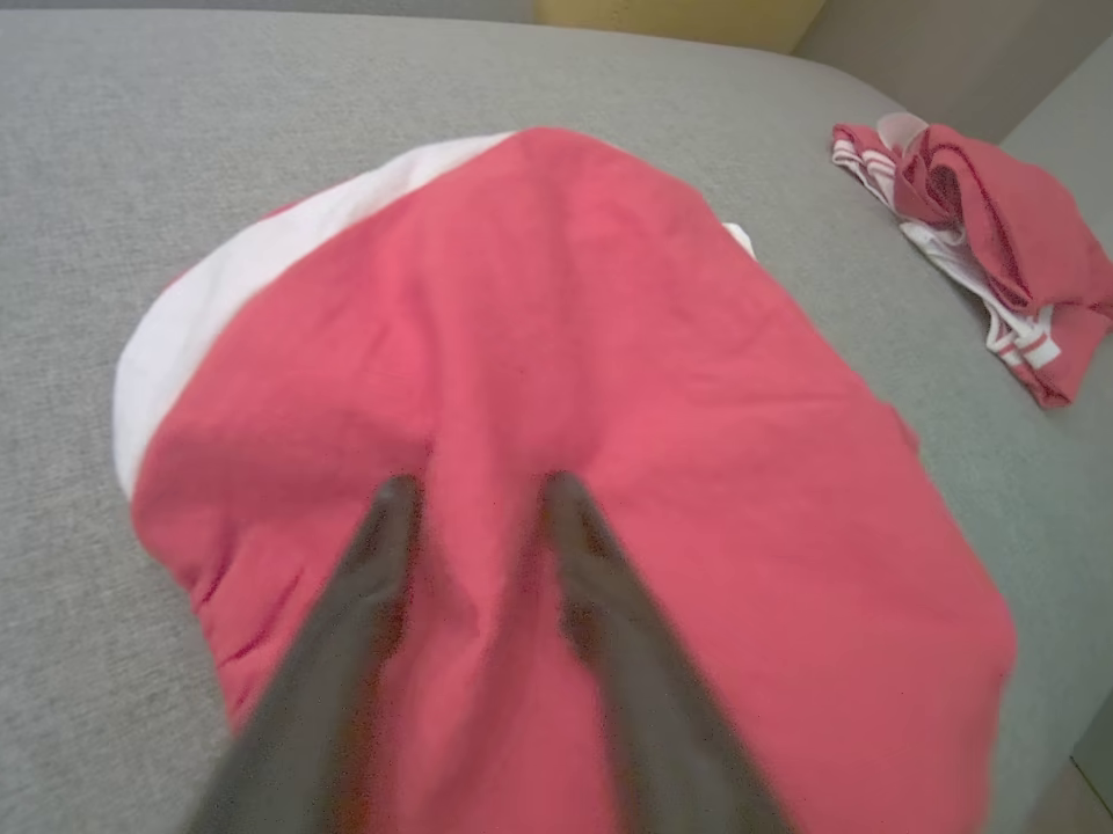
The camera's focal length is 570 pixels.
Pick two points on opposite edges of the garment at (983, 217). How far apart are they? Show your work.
Physical size ≈ 18.6 cm
Edge pixels: (894, 113), (1095, 349)
Size in the image = √((1095 - 894)² + (349 - 113)²) = 310 px
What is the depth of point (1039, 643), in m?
0.220
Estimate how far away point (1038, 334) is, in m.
0.285
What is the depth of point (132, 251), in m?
0.172
